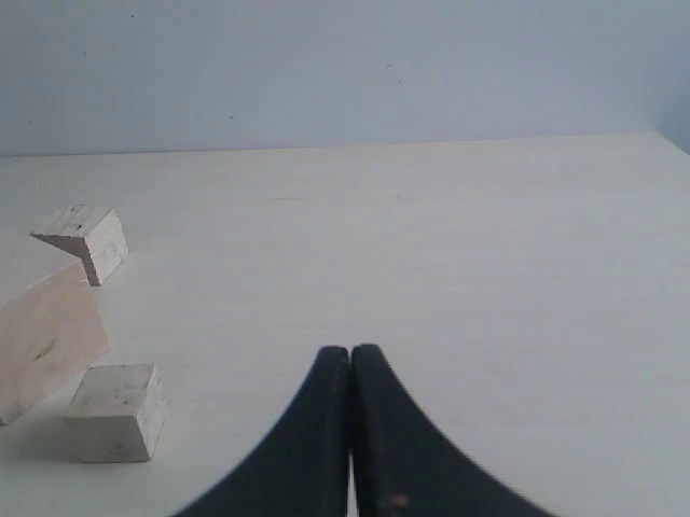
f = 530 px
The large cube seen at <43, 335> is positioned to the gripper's left.
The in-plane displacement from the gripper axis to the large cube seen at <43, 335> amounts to 7.4 in to the left and 4.0 in down.
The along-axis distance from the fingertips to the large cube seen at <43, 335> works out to 7.7 in.
